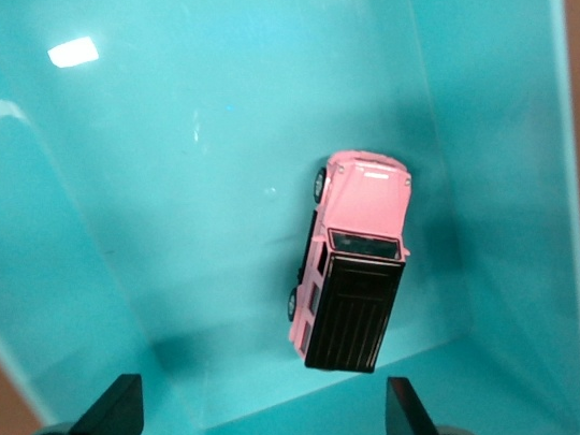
**What's the planar correction from the current tool axis to the turquoise bin located at <134, 162>?
A. left 7.9 centimetres, up 9.2 centimetres
B. right 7.9 centimetres, up 9.2 centimetres
C. left 7.9 centimetres, down 9.2 centimetres
D. right 7.9 centimetres, down 9.2 centimetres**
A. left 7.9 centimetres, up 9.2 centimetres

**Move the end effector until it points at the pink jeep toy located at <353, 262> — how far in each direction, sideways and vertical?
A. right 4.2 centimetres, down 3.8 centimetres
B. left 4.2 centimetres, up 3.8 centimetres
C. left 4.2 centimetres, down 3.8 centimetres
D. right 4.2 centimetres, up 3.8 centimetres**
D. right 4.2 centimetres, up 3.8 centimetres

**How far in front of the tool tip does the turquoise bin located at <134, 162> sit along the approach axis, ignoring sideways offset?
A. 5.4 centimetres
B. 8.2 centimetres
C. 18.4 centimetres
D. 12.3 centimetres**
B. 8.2 centimetres

